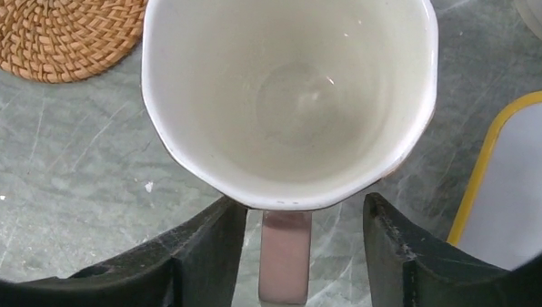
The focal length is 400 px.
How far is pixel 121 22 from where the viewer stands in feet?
0.750

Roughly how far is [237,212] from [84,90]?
0.140 metres

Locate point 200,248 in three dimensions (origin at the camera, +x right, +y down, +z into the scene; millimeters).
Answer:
(-17, 23, 101)

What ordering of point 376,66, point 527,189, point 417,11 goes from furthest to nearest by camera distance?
1. point 527,189
2. point 376,66
3. point 417,11

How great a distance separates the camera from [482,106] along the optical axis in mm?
218

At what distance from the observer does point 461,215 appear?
19.4cm

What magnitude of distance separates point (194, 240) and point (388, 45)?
0.081 metres

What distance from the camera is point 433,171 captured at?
21.9 centimetres

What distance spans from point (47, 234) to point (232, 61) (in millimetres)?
160

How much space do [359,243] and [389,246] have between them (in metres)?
0.132

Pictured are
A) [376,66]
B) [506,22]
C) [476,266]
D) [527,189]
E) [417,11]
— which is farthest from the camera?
[506,22]

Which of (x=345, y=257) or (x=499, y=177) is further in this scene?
(x=345, y=257)

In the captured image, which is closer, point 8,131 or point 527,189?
point 527,189

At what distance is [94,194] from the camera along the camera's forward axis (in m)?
0.230

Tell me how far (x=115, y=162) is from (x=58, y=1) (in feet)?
0.306

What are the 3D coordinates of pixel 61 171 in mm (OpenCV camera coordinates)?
(-114, 10, 232)

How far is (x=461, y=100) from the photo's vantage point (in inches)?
8.63

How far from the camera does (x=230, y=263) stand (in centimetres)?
13.2

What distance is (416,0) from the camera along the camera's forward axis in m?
0.100

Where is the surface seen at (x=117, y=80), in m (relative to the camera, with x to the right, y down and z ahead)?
(-0.085, -0.041, 0.232)

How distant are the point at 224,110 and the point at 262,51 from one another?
0.029 m

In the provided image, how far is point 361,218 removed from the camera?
22.0 cm

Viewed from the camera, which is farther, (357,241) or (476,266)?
(357,241)
